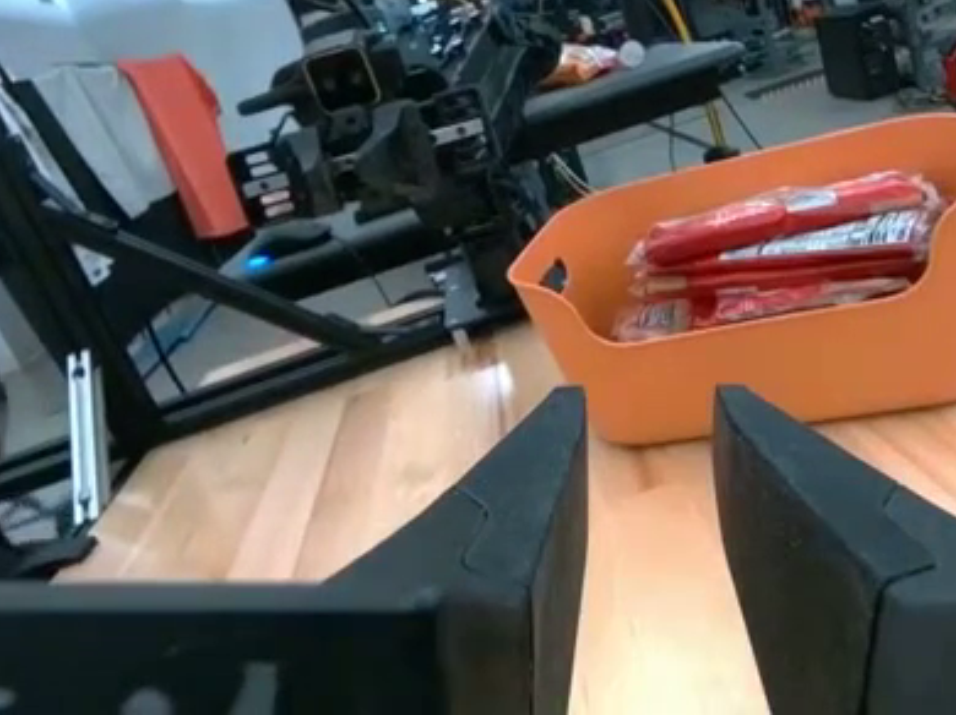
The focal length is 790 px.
side shift to align with the bags at column 788, row 236: 111 mm right
side shift to align with the basket at column 834, row 363: 121 mm right
fingers to the bags at column 788, row 236 forward along the gripper's axis: 352 mm
the basket at column 834, row 363 distance from lens: 414 mm
